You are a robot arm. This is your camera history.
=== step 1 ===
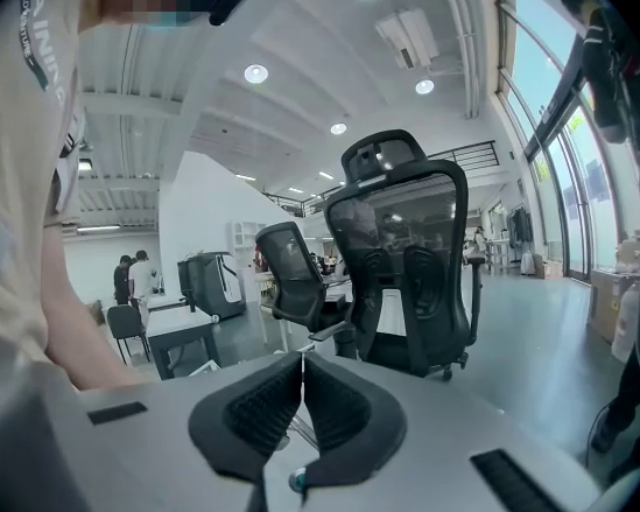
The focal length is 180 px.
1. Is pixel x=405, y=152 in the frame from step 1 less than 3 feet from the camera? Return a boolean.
True
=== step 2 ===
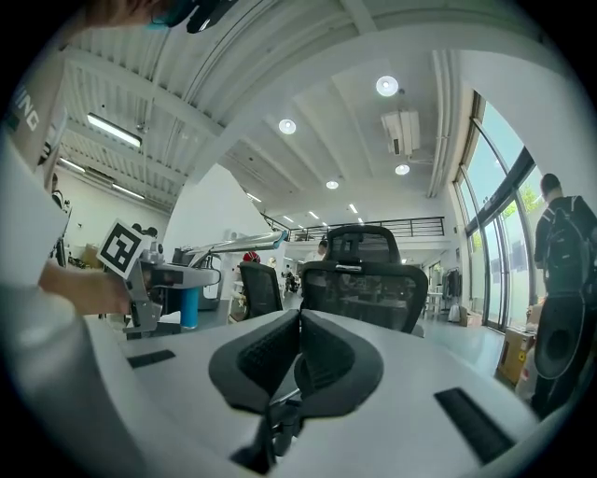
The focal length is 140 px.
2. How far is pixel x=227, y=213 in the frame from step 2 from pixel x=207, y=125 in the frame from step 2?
8.3 feet
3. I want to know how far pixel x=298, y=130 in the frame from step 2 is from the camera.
13.3 feet
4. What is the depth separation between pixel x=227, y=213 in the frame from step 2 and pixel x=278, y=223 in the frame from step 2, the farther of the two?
11.1 feet
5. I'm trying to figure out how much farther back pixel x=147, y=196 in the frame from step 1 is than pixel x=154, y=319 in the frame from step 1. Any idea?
6.1 feet
